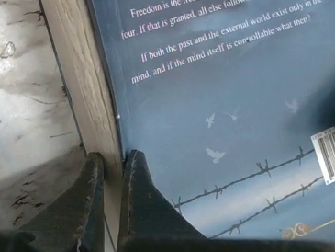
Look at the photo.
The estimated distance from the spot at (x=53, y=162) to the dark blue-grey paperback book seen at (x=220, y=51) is 76 millimeters.
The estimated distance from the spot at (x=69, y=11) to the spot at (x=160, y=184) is 67 millimeters.
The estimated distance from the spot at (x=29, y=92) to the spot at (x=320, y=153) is 122 millimeters.
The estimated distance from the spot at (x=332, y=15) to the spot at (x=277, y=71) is 41 millimeters.
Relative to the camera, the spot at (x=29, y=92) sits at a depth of 138 millimeters.
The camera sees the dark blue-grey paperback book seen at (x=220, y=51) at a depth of 154 millimeters.
